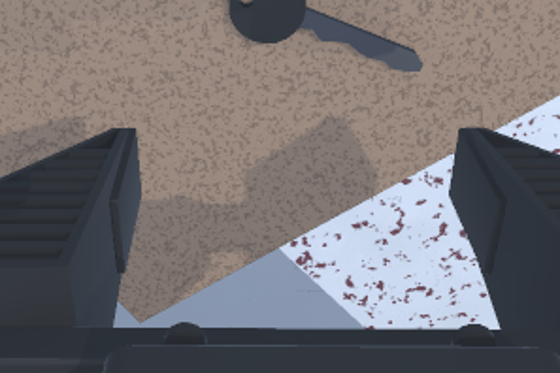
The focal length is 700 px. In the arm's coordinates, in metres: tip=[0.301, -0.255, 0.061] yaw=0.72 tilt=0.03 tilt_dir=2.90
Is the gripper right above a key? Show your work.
Key: pixel (291, 14)
Going straight down, the gripper lands at: (285, 67)
Gap right in the image ≈ 0.000 m
Gap up in the image ≈ 0.016 m
Image right, in the arm's axes = (cos(yaw), sin(yaw)) = (cos(0.72), sin(0.72)) = (0.752, 0.659)
Image up, in the arm's axes = (-sin(yaw), cos(yaw)) = (-0.659, 0.752)
Move = gap right · image right + gap up · image up = 0.000 · (0.752, 0.659) + 0.016 · (-0.659, 0.752) = (-0.011, 0.012) m
Target = tip + move = (0.301, -0.255) + (-0.011, 0.012) = (0.290, -0.243) m
Length of the move = √((-0.011)² + 0.012²) = 0.016 m
Lined up (within 0.02 m)? 0.016 < 0.02, so yes
